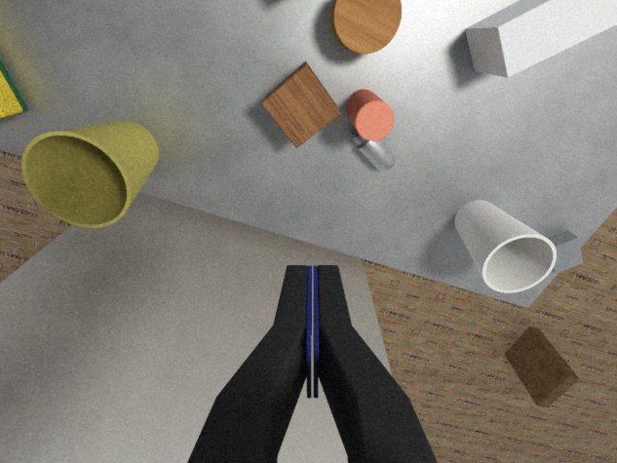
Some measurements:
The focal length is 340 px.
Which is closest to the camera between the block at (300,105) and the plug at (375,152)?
the block
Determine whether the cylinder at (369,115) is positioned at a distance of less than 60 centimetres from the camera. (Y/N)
Y
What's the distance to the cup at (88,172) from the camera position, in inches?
12.9 inches
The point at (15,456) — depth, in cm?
43.5 centimetres
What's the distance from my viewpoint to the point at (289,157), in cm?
36.0 centimetres
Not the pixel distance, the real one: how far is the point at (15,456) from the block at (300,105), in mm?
556 millimetres
